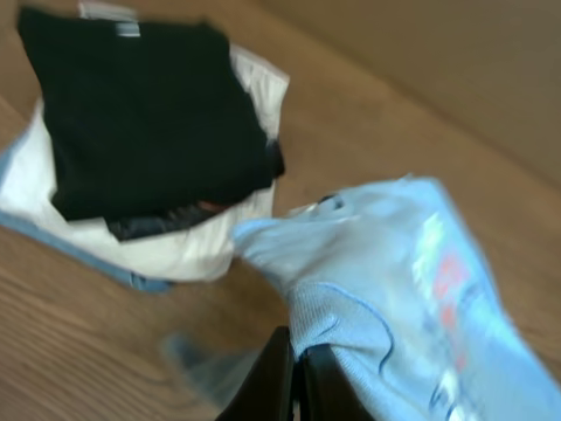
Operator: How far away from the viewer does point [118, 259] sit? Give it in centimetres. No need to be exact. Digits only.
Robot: 39
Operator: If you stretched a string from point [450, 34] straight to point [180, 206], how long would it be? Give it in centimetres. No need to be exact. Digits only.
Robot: 42
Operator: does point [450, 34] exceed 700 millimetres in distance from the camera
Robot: No
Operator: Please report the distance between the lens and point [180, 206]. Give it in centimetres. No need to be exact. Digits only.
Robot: 38
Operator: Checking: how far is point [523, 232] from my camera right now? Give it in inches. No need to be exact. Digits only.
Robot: 22
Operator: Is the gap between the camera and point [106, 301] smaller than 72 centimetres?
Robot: Yes
